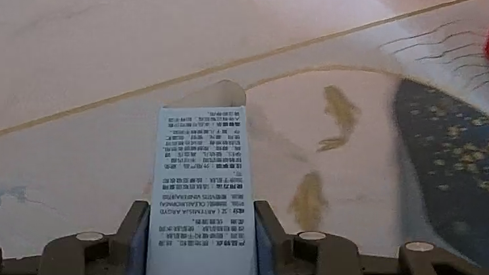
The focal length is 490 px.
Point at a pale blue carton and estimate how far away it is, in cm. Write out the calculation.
Position in the image: (201, 203)
Edge pixels: (149, 218), (254, 214)
Span in the image = sqrt((254 - 149)^2 + (218 - 214)^2) = 105 px
Physical span ≈ 3.0 cm
Depth = focal length * physical span / span in the image = 490 * 3.0 / 105 = 14.0 cm
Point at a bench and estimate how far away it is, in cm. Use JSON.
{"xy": [6, 25], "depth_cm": 36.5}
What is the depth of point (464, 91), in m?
0.308
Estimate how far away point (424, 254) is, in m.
0.088
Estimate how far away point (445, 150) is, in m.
0.265
